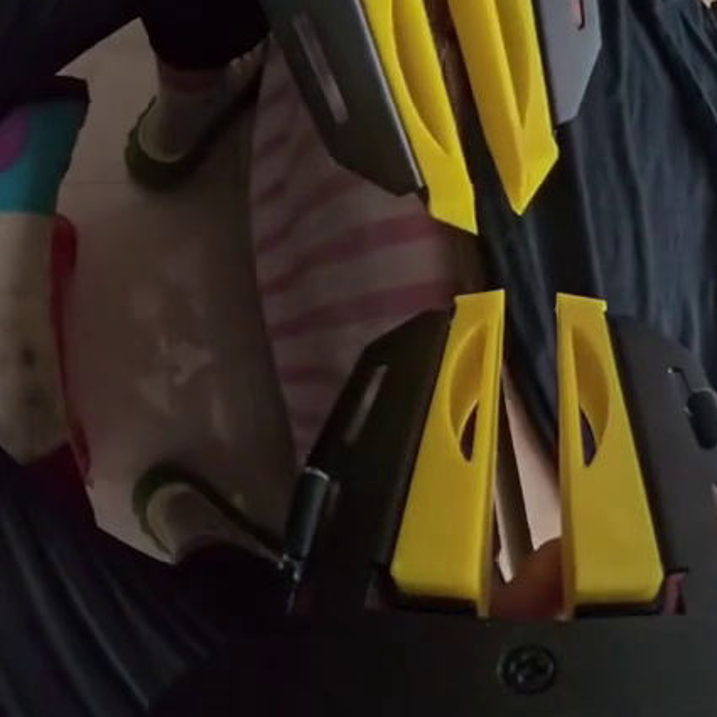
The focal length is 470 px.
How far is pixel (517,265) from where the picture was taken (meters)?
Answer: 0.257 meters.
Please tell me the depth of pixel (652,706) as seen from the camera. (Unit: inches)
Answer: 1.5 inches.
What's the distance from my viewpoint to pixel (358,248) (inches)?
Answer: 13.1 inches.
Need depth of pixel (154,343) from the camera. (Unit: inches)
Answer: 36.1 inches.
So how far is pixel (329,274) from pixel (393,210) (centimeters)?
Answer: 7.7 centimeters.
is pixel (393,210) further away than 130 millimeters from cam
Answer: Yes.
